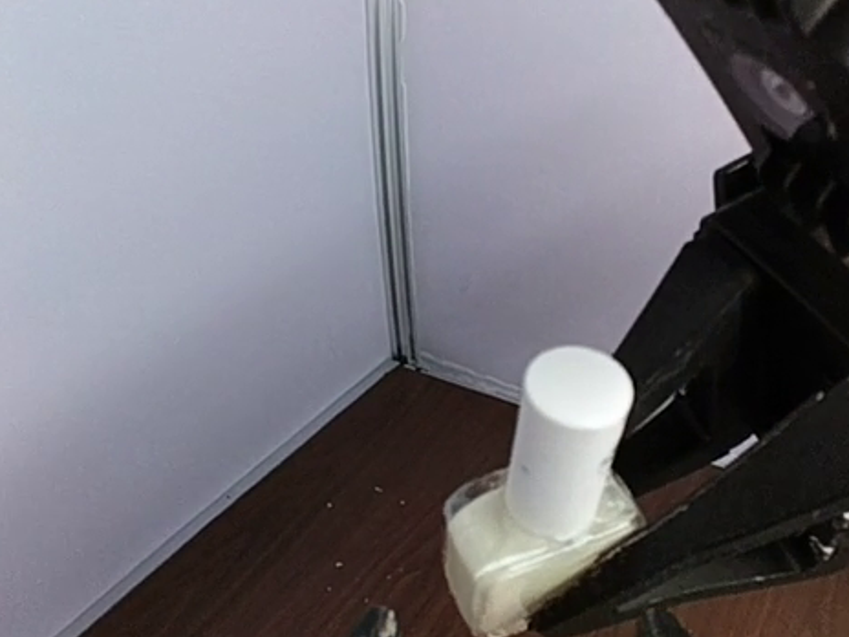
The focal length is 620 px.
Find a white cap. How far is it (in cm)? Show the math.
Position in the image: (579, 392)
Edges: (517, 432), (614, 452)
Apparent size = sqrt((614 - 517)^2 + (452 - 432)^2) = 99 px
Actual size ≈ 1.5 cm
Distance from the camera = focal length * actual size / apparent size = 620 * 1.5 / 99 = 9.4 cm
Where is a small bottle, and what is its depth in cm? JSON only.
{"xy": [529, 524], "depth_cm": 10.1}
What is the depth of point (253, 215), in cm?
63.0
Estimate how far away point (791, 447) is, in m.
0.097
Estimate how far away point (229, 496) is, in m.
0.651
